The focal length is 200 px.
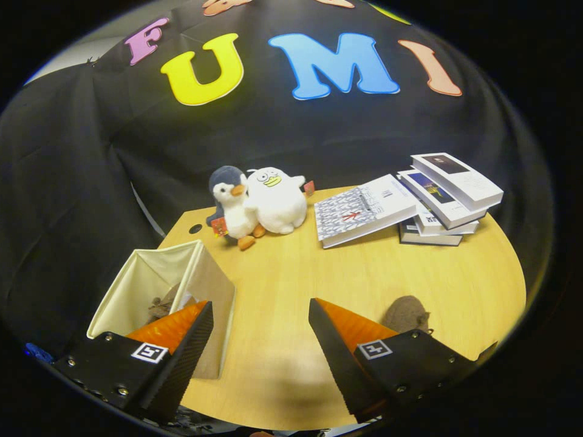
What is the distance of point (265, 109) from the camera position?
1.739 feet

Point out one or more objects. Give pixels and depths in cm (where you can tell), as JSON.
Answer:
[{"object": "wooden table", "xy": [290, 284], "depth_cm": 39.5}, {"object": "cream fabric storage box", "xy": [206, 284], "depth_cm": 28.9}, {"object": "grey-and-white penguin", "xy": [231, 206], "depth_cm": 48.0}, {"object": "brown-grey shoe", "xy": [162, 303]}]

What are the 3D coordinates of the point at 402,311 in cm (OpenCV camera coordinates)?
(18.4, 16.2, 24.6)

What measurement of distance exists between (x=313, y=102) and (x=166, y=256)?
23.76 inches

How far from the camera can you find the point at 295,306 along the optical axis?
13.68 inches

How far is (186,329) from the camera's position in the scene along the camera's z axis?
8.8 cm

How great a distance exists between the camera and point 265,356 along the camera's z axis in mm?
267

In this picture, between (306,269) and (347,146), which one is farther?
(347,146)

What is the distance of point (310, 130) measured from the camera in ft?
1.838

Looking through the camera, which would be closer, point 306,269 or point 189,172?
point 306,269

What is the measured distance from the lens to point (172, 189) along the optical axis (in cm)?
77.1

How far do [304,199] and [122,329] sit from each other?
56.2 centimetres

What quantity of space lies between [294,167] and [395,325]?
58.3cm

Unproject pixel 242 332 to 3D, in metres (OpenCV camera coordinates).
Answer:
(-0.085, 0.252, 0.315)

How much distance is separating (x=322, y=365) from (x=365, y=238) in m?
0.330

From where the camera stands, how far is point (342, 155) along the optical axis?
0.600 meters

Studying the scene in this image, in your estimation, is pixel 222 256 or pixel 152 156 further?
pixel 152 156

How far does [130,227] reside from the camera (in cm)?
73.7
